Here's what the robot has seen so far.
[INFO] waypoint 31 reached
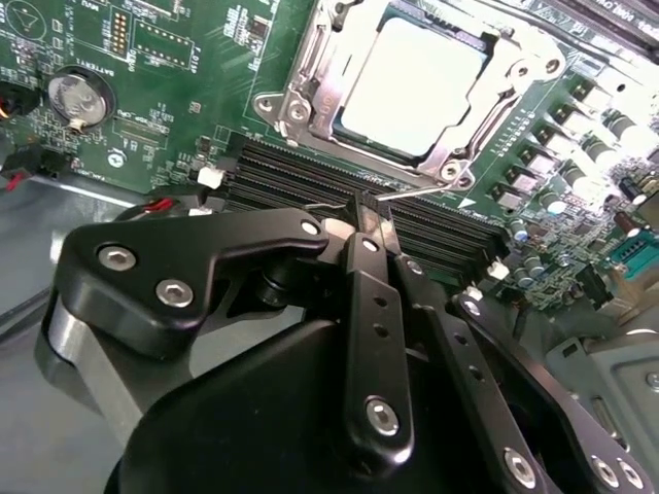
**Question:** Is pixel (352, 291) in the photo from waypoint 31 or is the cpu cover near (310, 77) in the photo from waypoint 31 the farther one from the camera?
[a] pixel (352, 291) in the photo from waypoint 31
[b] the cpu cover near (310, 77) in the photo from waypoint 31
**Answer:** [b]

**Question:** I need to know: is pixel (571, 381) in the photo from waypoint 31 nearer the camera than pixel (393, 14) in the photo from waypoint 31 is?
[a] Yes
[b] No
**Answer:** [b]

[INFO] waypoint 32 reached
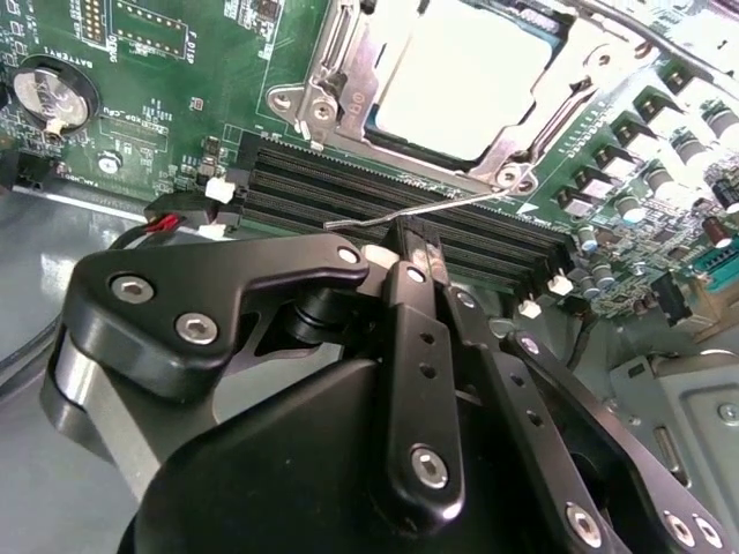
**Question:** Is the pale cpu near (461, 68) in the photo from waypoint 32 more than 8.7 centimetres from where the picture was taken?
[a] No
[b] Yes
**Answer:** [b]

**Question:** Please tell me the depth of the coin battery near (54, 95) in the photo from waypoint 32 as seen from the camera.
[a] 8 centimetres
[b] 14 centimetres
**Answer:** [b]

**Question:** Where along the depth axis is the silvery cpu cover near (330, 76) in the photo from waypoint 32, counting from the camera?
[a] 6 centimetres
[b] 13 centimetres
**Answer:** [b]

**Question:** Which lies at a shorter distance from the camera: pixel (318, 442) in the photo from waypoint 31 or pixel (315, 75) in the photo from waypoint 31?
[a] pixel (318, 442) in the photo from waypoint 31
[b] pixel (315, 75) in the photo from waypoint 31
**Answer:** [a]

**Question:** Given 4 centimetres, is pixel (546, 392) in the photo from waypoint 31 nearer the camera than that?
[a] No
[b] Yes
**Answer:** [a]

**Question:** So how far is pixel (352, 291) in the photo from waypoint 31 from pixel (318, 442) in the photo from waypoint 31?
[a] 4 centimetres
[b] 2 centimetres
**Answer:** [a]

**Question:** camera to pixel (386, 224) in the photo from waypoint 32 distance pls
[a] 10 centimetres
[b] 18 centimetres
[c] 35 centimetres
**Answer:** [b]

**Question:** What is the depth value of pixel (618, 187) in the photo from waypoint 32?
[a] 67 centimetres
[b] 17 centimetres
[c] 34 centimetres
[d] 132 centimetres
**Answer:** [b]

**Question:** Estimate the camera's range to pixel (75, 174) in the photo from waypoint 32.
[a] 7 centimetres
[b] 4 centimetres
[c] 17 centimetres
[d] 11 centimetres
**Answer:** [c]

